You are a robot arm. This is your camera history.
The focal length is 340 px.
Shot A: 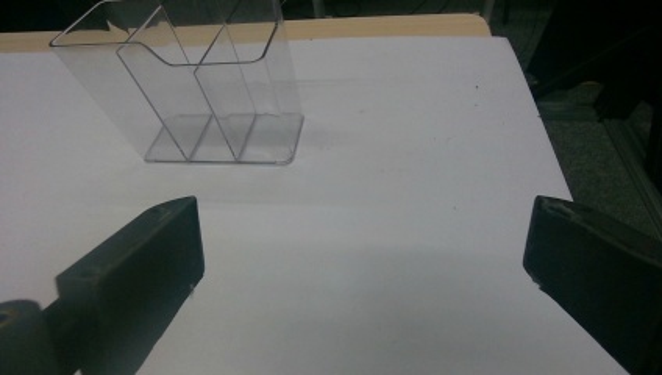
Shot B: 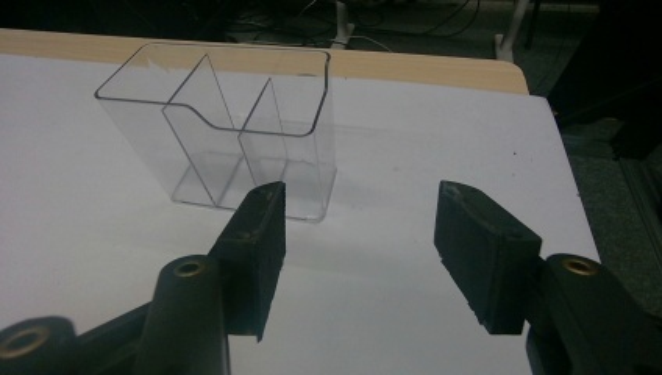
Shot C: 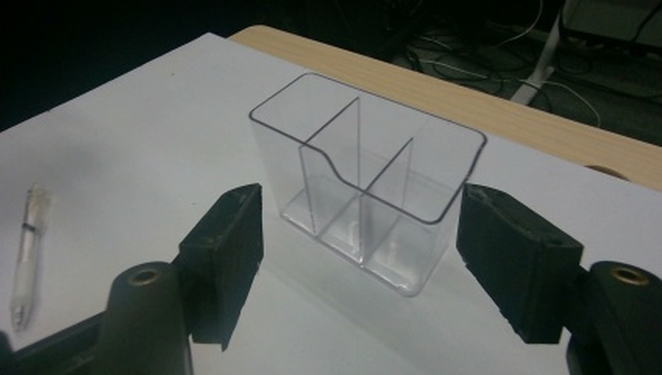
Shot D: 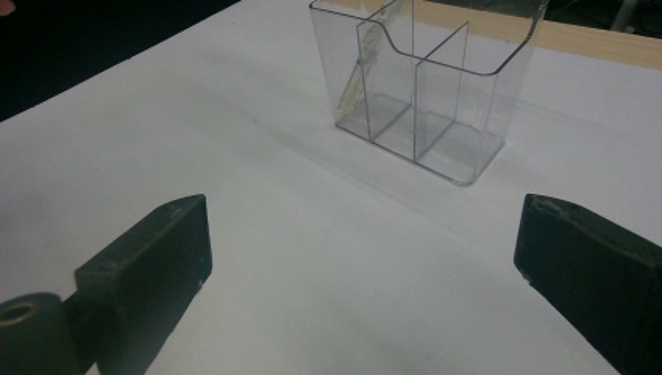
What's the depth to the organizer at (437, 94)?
Roughly 19.2 cm.
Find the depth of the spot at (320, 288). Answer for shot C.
Roughly 23.8 cm.
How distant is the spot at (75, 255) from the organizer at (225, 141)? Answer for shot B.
Roughly 15.3 cm.
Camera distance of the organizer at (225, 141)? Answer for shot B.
Roughly 19.7 cm.
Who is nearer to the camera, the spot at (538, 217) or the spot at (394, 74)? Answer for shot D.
The spot at (538, 217).
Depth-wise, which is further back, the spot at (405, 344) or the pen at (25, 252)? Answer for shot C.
The pen at (25, 252).
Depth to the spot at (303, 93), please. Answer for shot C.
Roughly 23.4 cm.
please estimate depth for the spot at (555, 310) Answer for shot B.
Roughly 6.1 cm.
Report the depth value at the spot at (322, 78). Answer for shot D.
Roughly 35.1 cm.
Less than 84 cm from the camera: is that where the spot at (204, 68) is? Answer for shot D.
Yes.
